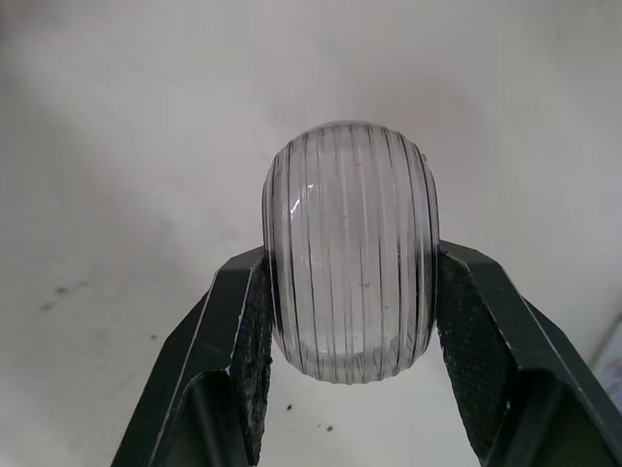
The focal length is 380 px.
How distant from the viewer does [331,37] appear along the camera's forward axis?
136 millimetres

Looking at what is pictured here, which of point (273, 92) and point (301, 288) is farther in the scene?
point (273, 92)

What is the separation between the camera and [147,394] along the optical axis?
58 mm

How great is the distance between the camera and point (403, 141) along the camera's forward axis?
93mm

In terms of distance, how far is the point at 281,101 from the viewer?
13.7 centimetres

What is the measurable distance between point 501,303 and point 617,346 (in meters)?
0.11

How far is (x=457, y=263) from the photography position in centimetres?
7.7

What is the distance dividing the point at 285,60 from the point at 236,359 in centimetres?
11.2

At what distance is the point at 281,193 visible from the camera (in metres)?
0.09

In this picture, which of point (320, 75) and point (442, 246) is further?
point (320, 75)

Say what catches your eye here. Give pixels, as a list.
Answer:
- clear ribbed lid (350, 264)

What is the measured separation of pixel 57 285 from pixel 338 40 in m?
0.14

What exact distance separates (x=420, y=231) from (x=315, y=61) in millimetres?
83

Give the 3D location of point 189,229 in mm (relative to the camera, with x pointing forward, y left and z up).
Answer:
(140, 45, 1)

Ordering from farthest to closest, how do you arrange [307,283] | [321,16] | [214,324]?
[321,16] > [307,283] > [214,324]

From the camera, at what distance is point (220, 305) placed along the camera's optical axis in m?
0.07

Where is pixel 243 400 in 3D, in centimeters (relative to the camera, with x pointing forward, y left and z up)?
(6.4, 1.2, -2.9)

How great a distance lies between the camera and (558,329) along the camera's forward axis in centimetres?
6.2
